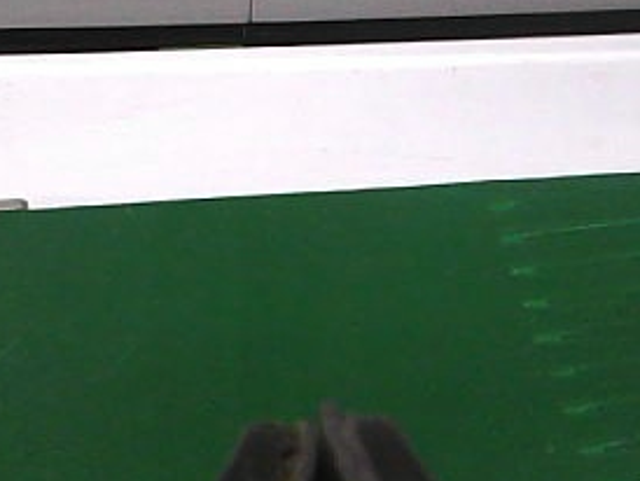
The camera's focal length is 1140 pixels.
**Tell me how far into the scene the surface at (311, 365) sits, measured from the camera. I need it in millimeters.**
361 millimeters

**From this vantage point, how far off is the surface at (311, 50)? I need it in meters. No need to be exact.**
0.59 meters

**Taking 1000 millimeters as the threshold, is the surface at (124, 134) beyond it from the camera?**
no

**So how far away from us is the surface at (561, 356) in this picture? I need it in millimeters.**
370 millimeters

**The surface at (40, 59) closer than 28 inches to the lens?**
yes

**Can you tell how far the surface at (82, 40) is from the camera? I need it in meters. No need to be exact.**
0.58 meters

